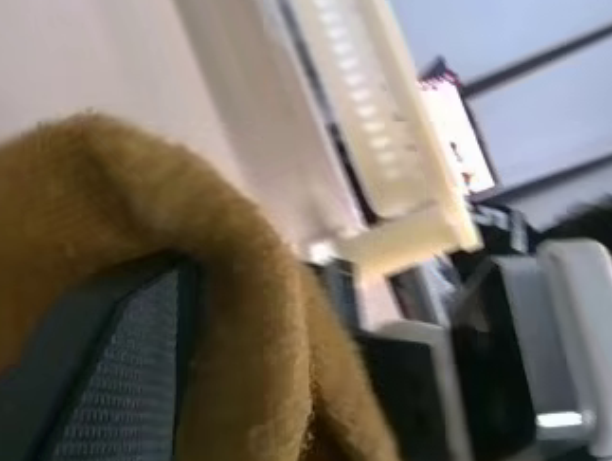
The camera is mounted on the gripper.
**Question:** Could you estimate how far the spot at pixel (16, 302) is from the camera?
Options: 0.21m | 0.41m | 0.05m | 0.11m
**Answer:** 0.11m

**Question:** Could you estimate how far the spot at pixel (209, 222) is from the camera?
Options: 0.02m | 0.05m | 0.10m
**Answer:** 0.10m

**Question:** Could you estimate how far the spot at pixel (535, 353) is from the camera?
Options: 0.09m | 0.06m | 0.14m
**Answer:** 0.14m

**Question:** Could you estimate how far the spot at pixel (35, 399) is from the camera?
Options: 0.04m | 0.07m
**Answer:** 0.07m

